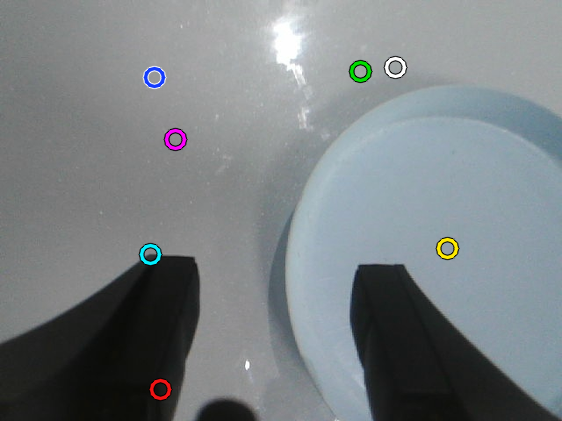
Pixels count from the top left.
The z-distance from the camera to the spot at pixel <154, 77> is 21.8 cm.
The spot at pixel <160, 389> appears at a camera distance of 7.7 cm.
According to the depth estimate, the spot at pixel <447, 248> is 22.5 cm from the camera.
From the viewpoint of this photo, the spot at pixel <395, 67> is 23.6 cm away.
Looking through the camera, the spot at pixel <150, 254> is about 20.7 cm away.
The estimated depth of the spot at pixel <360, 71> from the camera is 23.3 cm.
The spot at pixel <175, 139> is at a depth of 21.5 cm.
